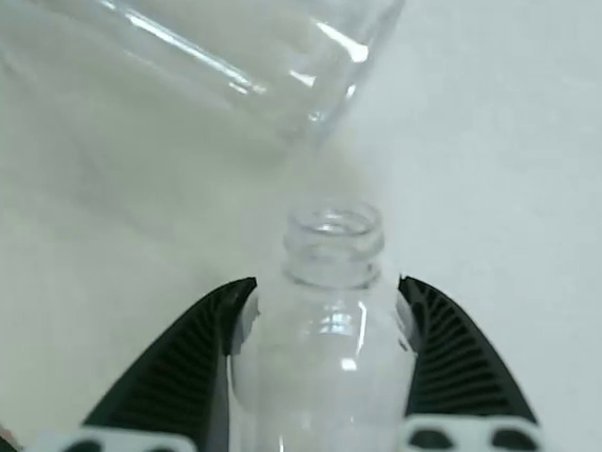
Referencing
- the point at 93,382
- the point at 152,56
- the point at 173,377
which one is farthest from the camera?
the point at 93,382

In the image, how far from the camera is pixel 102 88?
126 millimetres

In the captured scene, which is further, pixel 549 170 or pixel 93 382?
pixel 93 382

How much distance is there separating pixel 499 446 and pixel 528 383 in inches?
3.81

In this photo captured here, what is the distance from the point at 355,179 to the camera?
0.431 ft

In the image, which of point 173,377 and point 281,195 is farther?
point 281,195

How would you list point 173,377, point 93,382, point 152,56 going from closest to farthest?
point 173,377
point 152,56
point 93,382

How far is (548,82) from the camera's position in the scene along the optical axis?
0.383 feet

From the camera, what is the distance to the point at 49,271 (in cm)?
15.2

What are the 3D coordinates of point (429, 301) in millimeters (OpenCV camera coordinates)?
(30, 18, 112)

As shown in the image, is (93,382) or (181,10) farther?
(93,382)

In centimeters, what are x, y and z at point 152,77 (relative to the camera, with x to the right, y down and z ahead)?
(-3.8, -3.8, 12.4)

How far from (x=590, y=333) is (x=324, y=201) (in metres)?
0.094

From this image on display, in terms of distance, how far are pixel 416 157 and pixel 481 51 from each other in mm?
30

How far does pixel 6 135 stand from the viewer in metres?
0.134

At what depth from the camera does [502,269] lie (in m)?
0.140

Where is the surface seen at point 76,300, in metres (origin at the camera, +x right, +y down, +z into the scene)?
(-0.072, 0.024, 0.156)

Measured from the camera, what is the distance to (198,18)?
4.61 inches

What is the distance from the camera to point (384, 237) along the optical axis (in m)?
0.138

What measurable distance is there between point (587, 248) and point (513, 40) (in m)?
0.064

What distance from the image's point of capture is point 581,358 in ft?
0.495

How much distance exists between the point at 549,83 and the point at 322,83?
5.7cm
